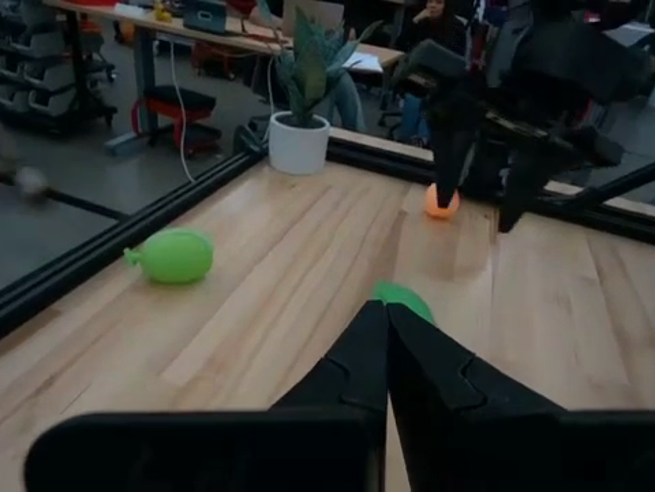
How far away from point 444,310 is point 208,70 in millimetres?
3810

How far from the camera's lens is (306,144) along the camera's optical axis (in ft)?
2.258

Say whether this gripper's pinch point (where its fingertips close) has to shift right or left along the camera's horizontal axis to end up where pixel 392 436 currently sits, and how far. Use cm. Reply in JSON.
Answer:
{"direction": "right", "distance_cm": 3.4}

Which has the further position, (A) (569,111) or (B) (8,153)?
(B) (8,153)

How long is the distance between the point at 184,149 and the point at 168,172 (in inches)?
9.64

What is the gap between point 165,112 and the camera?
275.1 centimetres

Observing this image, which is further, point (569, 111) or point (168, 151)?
point (168, 151)

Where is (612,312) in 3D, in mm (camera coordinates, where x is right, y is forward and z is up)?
(332, 496, -77)

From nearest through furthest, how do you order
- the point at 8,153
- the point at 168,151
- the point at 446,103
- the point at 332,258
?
the point at 446,103 → the point at 332,258 → the point at 8,153 → the point at 168,151

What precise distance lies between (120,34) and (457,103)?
4.417 meters

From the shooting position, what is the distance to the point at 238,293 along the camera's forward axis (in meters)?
0.448

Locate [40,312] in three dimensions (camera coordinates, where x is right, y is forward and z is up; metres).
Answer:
(-0.249, 0.392, -0.058)

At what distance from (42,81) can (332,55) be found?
2689mm

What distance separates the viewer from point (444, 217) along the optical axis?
25.60 inches

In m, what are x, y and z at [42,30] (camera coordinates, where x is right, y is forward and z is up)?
(-1.600, 2.548, 1.211)

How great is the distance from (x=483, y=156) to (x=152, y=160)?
245.1 centimetres

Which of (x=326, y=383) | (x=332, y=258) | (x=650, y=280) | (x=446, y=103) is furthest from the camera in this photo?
(x=650, y=280)

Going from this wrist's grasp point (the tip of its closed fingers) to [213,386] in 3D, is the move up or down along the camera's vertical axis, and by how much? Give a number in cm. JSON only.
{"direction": "down", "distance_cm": 9.0}

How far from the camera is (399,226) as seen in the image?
0.610 metres

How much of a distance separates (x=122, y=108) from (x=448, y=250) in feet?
10.988

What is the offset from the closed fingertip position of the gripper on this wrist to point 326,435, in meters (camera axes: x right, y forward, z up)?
(-0.015, -0.074, 0.005)

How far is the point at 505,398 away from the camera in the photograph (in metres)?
0.060

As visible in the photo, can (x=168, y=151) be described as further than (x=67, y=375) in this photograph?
Yes

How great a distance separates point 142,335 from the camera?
1.263 ft

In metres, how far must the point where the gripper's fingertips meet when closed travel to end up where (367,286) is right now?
0.376

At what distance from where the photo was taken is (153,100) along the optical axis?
2745 millimetres

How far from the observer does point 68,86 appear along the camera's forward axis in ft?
9.176
